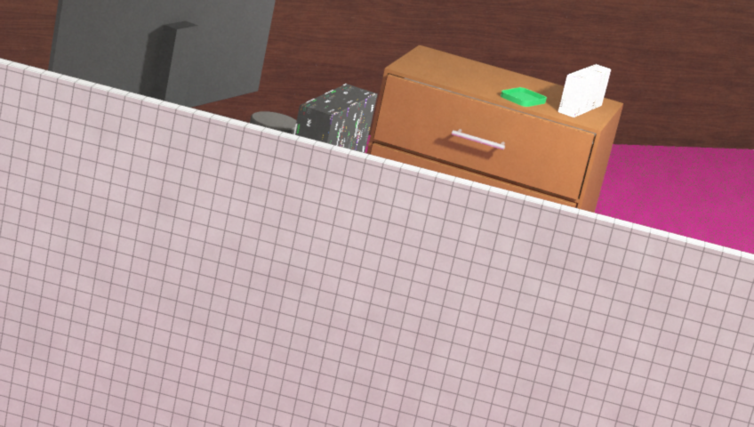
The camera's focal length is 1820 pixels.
Between the spot at pixel [703, 310] and the spot at pixel [245, 44], the one that comes first in depth is the spot at pixel [703, 310].
The z-distance from the camera to the spot at pixel [90, 321] is 254 centimetres.
In camera coordinates, the spot at pixel [228, 422] has a depth of 255 centimetres.
